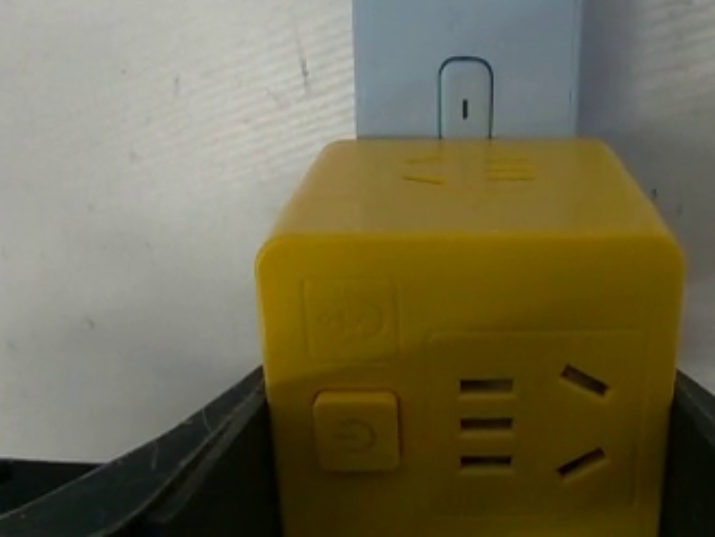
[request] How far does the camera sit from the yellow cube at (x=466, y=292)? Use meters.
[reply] approx. 0.115 m
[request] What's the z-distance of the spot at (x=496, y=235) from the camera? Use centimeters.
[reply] approx. 11.2 cm
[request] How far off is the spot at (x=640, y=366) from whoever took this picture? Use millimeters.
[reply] approx. 115 mm
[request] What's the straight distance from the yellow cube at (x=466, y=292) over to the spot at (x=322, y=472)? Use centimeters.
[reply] approx. 3.6 cm
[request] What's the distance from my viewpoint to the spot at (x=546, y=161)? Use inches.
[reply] approx. 5.8 in
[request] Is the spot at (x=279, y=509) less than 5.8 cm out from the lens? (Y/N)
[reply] N
